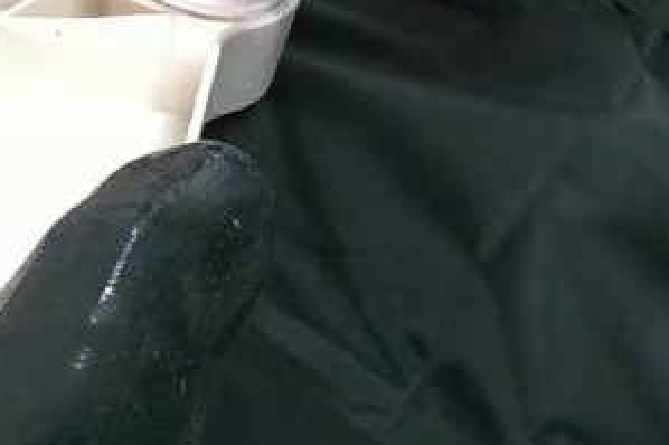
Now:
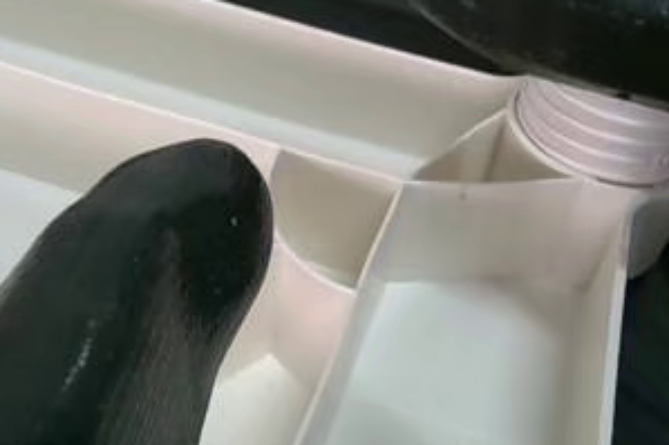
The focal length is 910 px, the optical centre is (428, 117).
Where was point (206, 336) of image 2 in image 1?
on the gripper
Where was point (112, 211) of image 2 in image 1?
on the gripper
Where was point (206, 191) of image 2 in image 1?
on the gripper
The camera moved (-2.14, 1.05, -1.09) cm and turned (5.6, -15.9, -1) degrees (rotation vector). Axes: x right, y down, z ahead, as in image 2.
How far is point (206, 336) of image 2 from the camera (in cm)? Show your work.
Match in image 1: it moves with the camera, so can't triangulate
Depth by eye ≈ 8.4 cm
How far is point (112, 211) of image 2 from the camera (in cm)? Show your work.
Match in image 1: it moves with the camera, so can't triangulate
Depth by eye ≈ 7.6 cm
